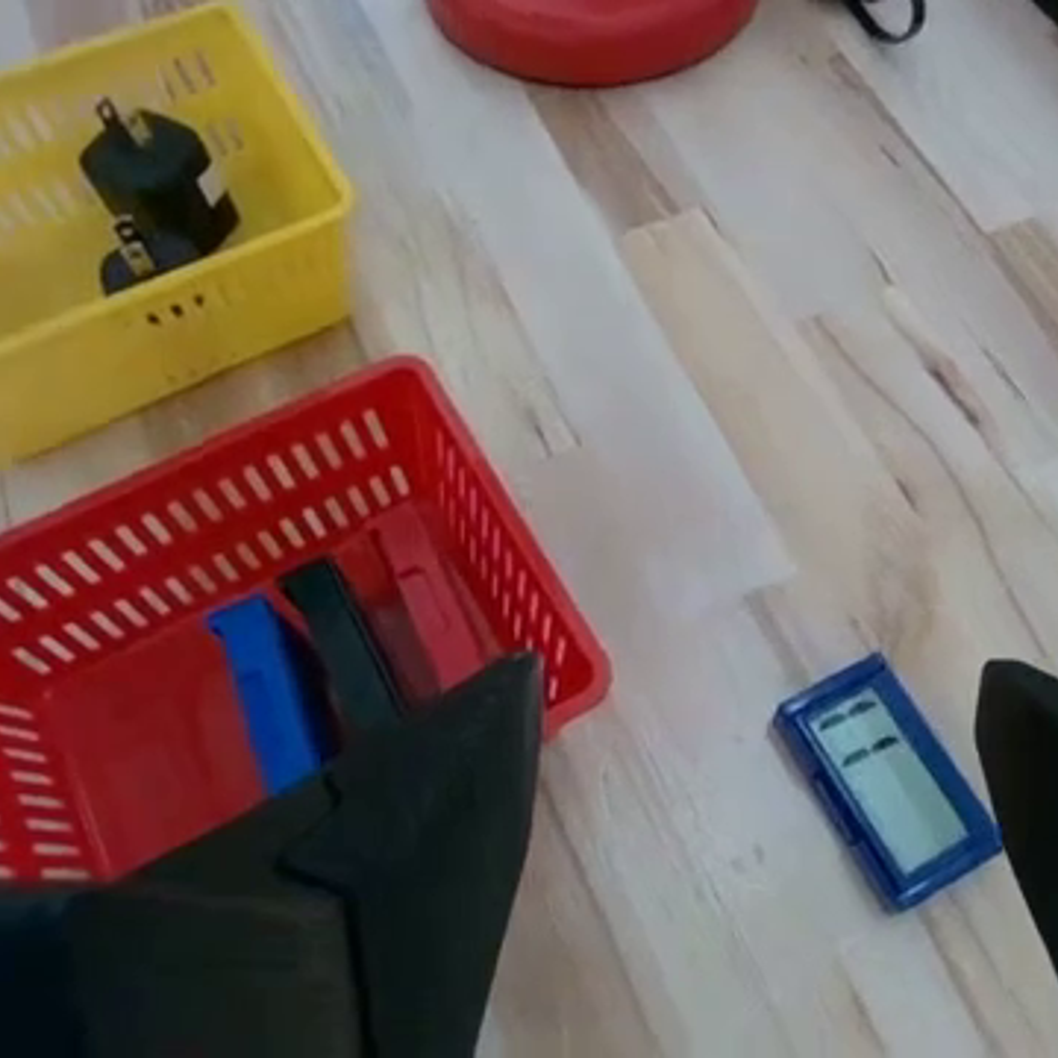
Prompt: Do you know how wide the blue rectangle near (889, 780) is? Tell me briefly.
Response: I'd estimate 4 cm.

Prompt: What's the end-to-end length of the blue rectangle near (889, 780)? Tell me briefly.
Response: around 6 cm

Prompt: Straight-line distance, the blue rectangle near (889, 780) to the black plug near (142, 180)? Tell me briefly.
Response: Approximately 30 cm.

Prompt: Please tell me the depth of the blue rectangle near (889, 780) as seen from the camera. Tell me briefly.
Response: I'd say 26 cm.

